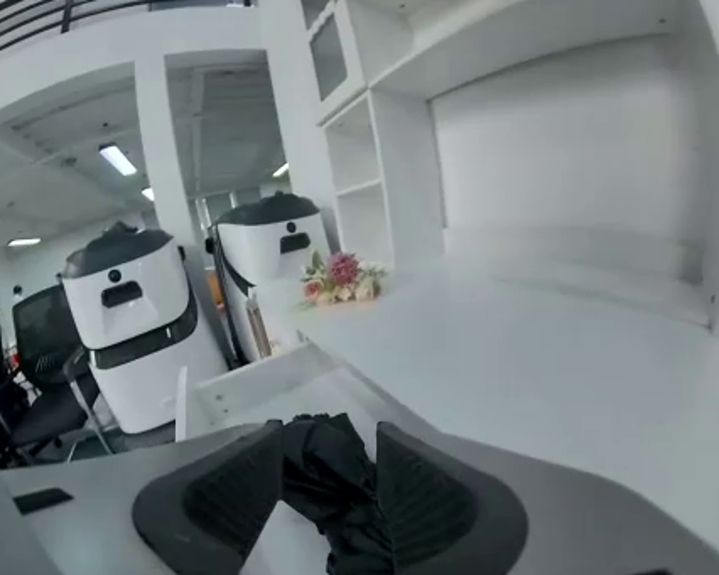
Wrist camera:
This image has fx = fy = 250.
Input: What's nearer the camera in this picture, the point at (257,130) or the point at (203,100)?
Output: point at (203,100)
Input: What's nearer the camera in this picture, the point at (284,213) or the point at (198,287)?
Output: point at (284,213)
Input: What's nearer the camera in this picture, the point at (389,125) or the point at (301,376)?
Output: point at (301,376)
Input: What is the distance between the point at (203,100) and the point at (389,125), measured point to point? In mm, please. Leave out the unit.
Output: 2669
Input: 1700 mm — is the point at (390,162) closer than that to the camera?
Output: yep
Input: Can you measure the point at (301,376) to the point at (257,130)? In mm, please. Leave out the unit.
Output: 4406
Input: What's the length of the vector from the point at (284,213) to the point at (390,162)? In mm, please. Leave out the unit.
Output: 649
